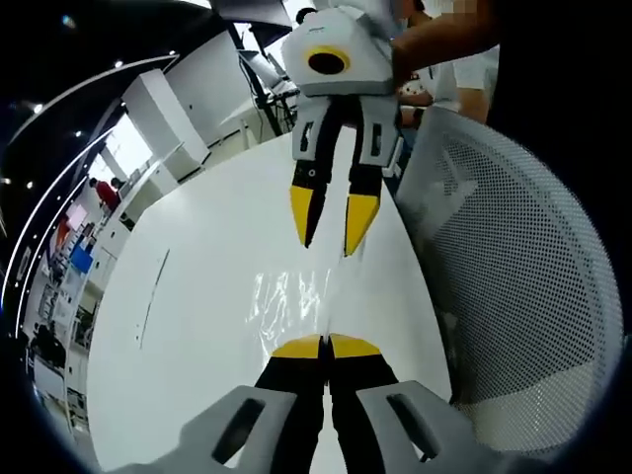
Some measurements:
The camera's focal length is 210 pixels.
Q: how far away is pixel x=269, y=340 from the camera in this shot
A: Estimated at 25.1 cm.
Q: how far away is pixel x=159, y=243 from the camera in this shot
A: Estimated at 55.2 cm.
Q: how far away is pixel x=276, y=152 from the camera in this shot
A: Estimated at 62.2 cm.
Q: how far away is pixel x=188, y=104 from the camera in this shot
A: Estimated at 333.1 cm.
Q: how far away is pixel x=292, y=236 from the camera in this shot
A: Estimated at 35.8 cm.
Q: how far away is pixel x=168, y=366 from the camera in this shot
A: Estimated at 25.6 cm.
